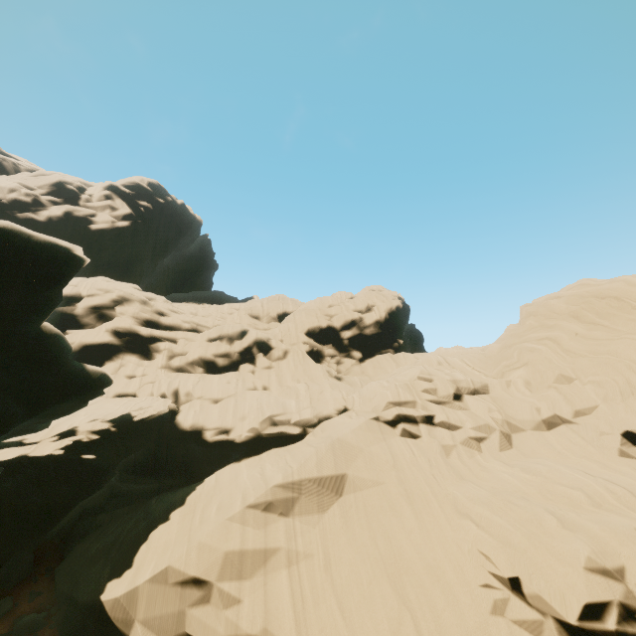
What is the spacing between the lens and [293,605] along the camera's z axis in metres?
12.7

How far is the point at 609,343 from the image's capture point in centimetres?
1845

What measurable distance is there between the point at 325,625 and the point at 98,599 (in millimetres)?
10254

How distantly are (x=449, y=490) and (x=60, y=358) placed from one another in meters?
16.8

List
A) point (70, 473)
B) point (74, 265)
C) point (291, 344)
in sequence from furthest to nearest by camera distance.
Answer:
point (291, 344) → point (70, 473) → point (74, 265)

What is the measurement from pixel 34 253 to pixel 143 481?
72.9ft

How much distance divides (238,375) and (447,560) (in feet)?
65.8

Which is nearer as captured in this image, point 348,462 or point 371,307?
point 348,462

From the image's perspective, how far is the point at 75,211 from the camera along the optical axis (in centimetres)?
4594

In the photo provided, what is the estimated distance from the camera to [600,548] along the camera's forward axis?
10.5 metres

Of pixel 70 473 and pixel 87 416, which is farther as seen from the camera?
pixel 87 416

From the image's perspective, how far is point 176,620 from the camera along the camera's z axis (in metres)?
13.2

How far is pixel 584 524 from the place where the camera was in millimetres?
11312

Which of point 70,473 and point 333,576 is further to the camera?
point 70,473

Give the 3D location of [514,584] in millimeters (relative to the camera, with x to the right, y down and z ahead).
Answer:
(6861, 9328, 11117)

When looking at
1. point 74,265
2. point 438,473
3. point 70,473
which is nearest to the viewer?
point 74,265

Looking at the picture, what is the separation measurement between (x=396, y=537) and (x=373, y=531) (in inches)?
42.0

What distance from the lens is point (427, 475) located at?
52.7 ft

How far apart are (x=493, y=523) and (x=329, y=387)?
44.9 feet

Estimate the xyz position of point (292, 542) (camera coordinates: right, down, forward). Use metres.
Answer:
(-1.15, 10.19, 14.46)

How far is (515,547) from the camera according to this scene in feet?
36.8

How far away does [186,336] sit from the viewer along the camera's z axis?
104ft

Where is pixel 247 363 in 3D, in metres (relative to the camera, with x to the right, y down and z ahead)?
(-6.61, 4.27, 30.02)
